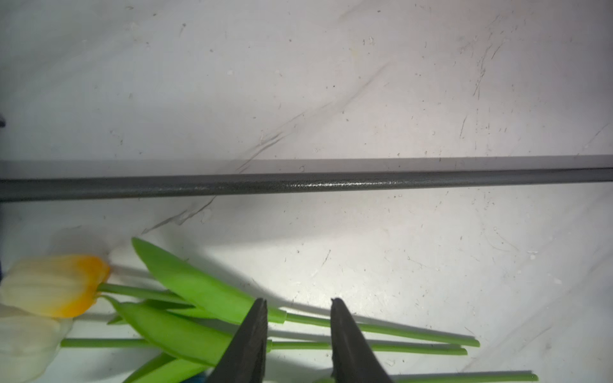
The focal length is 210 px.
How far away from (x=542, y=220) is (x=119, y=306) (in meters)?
0.343

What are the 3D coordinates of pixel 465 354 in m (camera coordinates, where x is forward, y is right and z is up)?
(0.182, 0.139, -0.131)

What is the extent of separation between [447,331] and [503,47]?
0.780ft

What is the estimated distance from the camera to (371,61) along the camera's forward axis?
171 mm

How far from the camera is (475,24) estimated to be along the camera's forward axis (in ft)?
0.606

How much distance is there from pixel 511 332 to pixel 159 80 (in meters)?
0.349

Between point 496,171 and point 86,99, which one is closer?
point 86,99

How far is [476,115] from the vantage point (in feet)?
0.610

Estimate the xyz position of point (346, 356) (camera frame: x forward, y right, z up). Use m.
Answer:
(0.069, 0.014, -0.050)

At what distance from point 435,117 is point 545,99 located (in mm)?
115

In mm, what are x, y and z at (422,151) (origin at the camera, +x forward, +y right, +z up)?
(179, 100, 29)

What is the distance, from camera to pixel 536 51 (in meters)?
0.194

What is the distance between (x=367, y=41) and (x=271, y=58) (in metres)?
0.077

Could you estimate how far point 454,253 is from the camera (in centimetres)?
18.4

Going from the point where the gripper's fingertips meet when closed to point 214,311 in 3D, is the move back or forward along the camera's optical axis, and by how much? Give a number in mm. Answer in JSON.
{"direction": "forward", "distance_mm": 47}

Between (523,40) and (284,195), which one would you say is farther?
(523,40)

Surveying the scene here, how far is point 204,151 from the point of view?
0.504 ft

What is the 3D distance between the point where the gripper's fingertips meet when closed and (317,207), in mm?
81

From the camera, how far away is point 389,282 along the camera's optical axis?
17.6cm

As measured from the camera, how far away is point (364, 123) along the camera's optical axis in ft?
0.561

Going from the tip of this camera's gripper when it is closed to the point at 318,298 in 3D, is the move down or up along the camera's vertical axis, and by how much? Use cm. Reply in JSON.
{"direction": "down", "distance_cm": 2.9}

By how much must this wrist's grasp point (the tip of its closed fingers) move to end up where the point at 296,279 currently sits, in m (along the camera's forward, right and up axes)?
(0.069, -0.004, -0.014)

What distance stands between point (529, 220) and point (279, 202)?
0.746 ft

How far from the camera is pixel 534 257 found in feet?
0.645

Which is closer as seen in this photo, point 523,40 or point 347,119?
point 347,119
